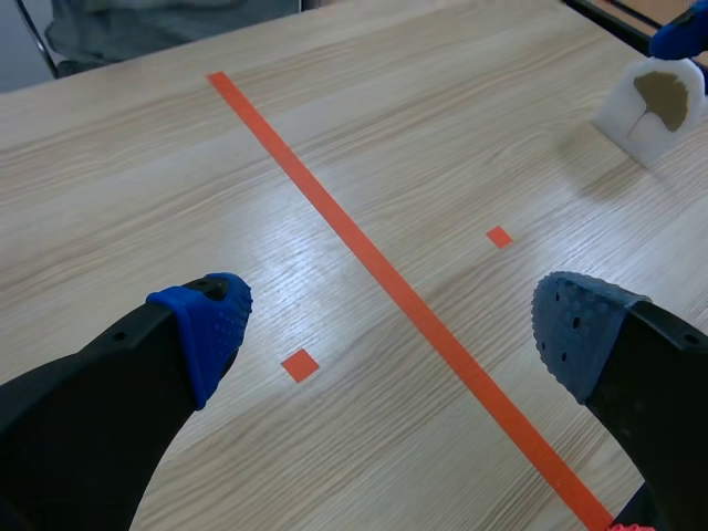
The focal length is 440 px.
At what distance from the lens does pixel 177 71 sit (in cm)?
46.4

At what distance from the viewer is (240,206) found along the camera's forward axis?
0.382 m

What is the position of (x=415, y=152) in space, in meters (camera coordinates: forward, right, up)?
(0.443, 0.059, 0.125)

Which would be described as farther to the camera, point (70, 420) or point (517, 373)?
point (517, 373)

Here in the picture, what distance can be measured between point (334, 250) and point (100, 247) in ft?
0.618

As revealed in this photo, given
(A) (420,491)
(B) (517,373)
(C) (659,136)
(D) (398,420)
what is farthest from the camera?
(C) (659,136)

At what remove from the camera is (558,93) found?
52.7 centimetres

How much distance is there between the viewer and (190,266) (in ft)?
1.136

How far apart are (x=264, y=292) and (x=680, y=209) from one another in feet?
1.422

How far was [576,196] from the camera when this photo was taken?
44.1 cm

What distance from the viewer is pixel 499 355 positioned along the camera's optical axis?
340 millimetres

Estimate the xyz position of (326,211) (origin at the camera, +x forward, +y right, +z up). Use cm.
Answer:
(39.0, -2.8, 5.7)

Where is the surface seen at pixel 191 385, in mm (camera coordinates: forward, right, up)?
(99, -38, -25)

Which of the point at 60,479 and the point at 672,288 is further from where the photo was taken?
the point at 672,288

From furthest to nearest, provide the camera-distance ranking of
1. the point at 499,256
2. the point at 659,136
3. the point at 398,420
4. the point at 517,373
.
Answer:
the point at 659,136 > the point at 499,256 > the point at 517,373 > the point at 398,420

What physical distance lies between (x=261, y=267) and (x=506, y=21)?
0.508 metres

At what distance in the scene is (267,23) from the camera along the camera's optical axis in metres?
0.525

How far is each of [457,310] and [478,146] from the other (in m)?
0.201

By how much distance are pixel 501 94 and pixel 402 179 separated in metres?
0.198

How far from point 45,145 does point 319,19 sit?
34.7 cm

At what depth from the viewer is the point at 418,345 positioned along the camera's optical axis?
336 millimetres

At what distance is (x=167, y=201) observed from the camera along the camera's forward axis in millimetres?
376
